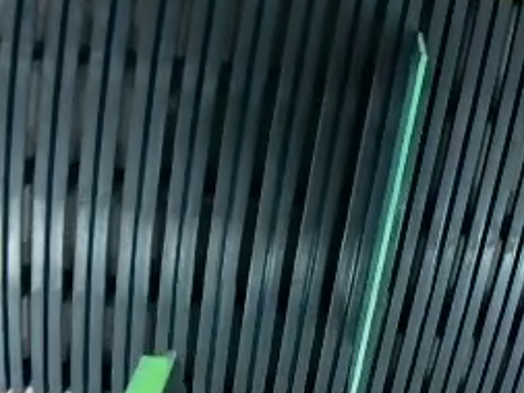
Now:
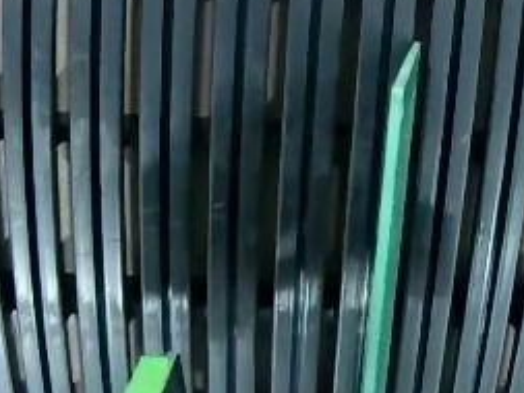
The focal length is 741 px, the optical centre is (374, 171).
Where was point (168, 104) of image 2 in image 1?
[251, 59]
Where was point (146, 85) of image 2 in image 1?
[239, 45]
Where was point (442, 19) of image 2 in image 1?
[437, 22]
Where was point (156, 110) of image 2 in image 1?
[244, 62]
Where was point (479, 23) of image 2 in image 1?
[461, 27]
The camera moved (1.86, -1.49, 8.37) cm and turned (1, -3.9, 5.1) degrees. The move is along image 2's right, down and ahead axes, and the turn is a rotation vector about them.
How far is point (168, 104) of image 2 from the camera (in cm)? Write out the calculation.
In image 1: (251, 59)
Lens distortion: too large to triangulate
Depth by eye ≈ 16.2 cm
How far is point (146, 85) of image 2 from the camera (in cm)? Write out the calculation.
In image 1: (239, 45)
Lens distortion: too large to triangulate
Depth by eye ≈ 15.6 cm
